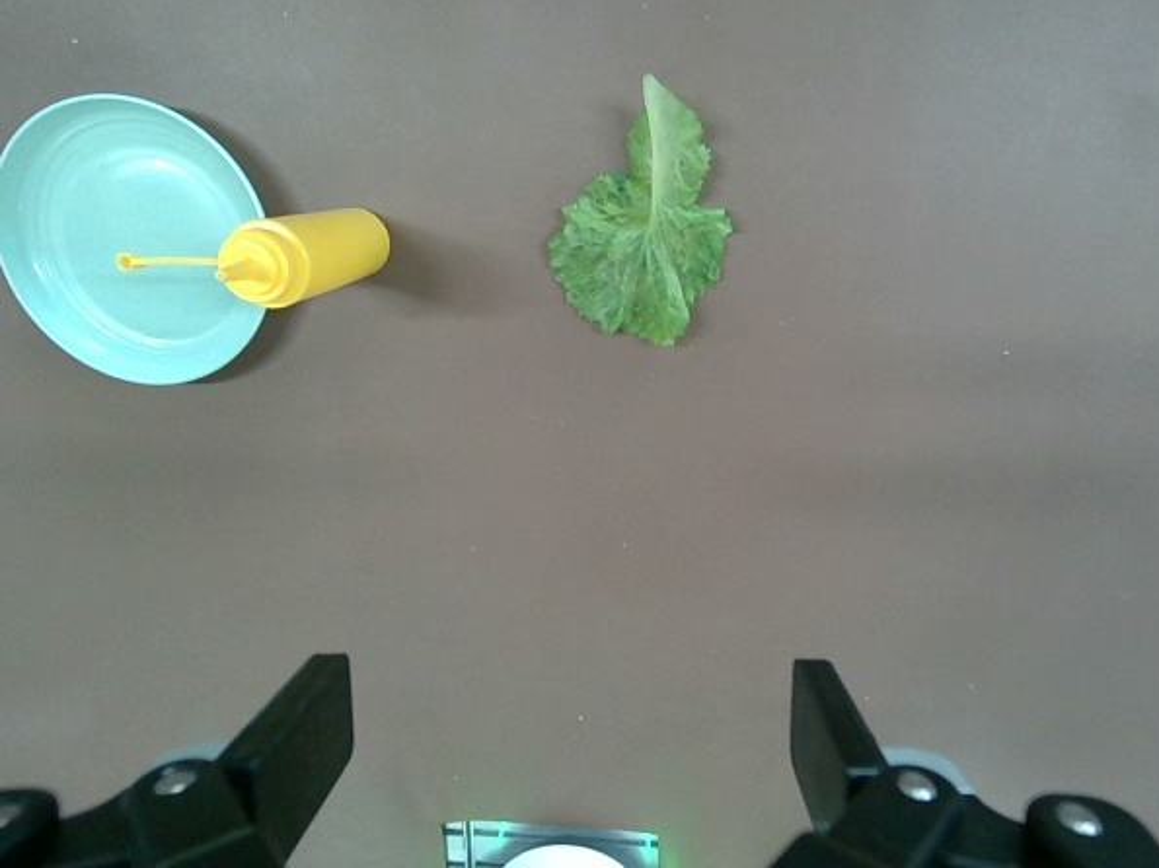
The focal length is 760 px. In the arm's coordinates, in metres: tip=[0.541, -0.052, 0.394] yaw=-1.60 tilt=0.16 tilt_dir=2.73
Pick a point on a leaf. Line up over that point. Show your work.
Leaf: pixel (637, 250)
Where the gripper would land: (639, 343)
Error right in the picture ≈ -0.001 m
Error up in the picture ≈ 0.068 m
Picture right, in the arm's axes = (cos(yaw), sin(yaw)) = (cos(-1.60), sin(-1.60)) = (-0.029, -1.000)
Picture up, in the arm's axes = (-sin(yaw), cos(yaw)) = (1.000, -0.029)
Move = error right * picture right + error up * picture up = -0.001 * (-0.029, -1.000) + 0.068 * (1.000, -0.029) = (0.068, -0.001) m
Target = tip + move = (0.541, -0.052) + (0.068, -0.001) = (0.609, -0.053) m
Distance to move = sqrt(0.068^2 + (-0.001)^2) = 0.068 m
Lined up to begin with (within 0.02 m)? 0.068 >= 0.02, so no
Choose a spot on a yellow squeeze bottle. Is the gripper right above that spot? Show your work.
Yellow squeeze bottle: pixel (287, 259)
Where the gripper would land: (639, 343)
Error right in the picture ≈ -0.181 m
Error up in the picture ≈ 0.072 m
Picture right, in the arm's axes = (cos(yaw), sin(yaw)) = (cos(-1.60), sin(-1.60)) = (-0.029, -1.000)
Picture up, in the arm's axes = (-sin(yaw), cos(yaw)) = (1.000, -0.029)
Move = error right * picture right + error up * picture up = -0.181 * (-0.029, -1.000) + 0.072 * (1.000, -0.029) = (0.077, 0.179) m
Target = tip + move = (0.541, -0.052) + (0.077, 0.179) = (0.618, 0.127) m
Distance to move = sqrt(0.077^2 + 0.179^2) = 0.195 m
Lined up (within 0.02 m)? 0.195 >= 0.02, so no
